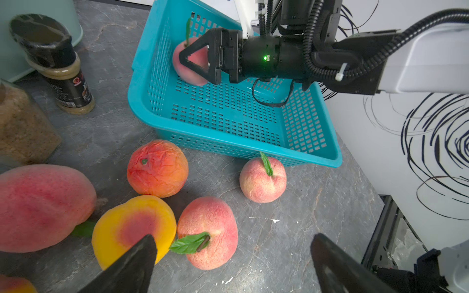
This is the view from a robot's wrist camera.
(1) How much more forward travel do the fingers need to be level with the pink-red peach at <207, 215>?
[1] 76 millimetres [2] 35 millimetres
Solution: [1]
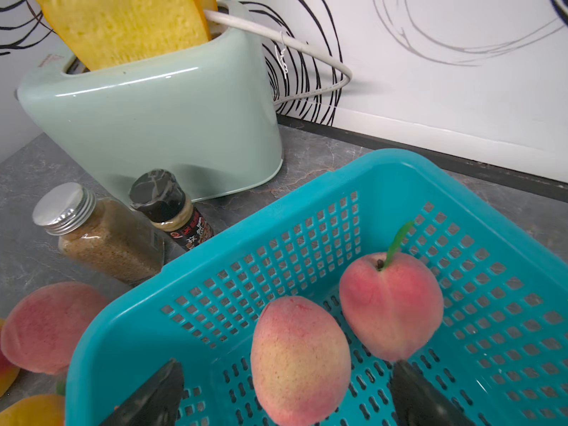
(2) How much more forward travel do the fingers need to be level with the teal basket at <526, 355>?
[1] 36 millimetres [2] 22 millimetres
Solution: [1]
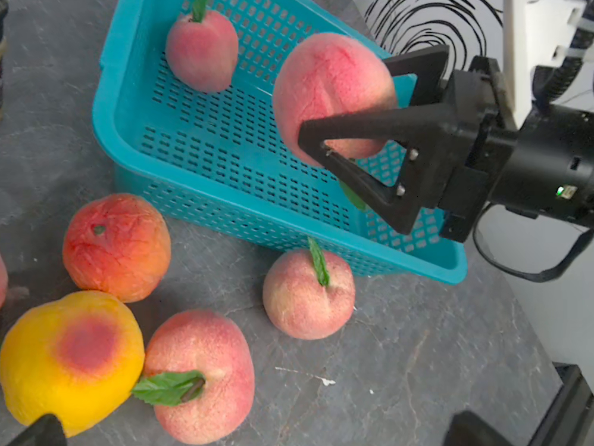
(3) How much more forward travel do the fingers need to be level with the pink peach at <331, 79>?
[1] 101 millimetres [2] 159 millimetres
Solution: [2]
